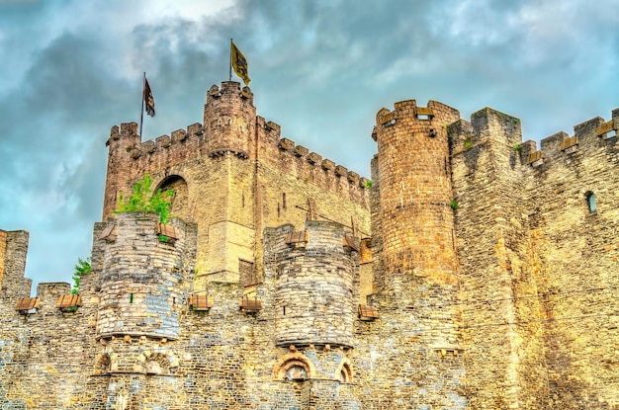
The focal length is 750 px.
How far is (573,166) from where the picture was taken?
78.5 ft

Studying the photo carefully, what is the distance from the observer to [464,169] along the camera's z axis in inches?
1016

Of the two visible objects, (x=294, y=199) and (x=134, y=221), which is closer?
(x=134, y=221)

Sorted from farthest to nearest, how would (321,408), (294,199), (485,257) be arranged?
(294,199), (485,257), (321,408)

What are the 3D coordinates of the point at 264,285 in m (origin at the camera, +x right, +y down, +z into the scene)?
(-1.28, 2.29, 21.52)

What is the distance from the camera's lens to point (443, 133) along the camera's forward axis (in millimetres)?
26641

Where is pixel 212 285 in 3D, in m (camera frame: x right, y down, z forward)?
(-2.76, 2.27, 21.33)

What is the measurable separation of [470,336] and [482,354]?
70 cm

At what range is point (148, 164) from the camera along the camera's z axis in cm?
4044

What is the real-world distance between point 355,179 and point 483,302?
827 inches

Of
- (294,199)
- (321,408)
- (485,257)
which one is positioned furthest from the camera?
(294,199)

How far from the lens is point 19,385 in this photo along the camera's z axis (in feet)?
72.1

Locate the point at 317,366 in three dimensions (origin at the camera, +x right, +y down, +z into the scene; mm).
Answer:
(226, 4337, 20281)

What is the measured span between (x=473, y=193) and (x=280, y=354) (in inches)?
352

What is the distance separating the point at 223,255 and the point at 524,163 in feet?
48.3

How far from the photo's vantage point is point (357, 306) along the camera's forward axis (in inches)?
876

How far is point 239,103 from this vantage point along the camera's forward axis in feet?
121

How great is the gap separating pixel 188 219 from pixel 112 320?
680 inches

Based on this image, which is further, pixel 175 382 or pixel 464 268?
pixel 464 268

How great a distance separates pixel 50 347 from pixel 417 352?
35.6ft

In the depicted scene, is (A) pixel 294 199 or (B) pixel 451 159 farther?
(A) pixel 294 199

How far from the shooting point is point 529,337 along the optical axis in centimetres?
2312

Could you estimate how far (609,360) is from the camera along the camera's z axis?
2164cm
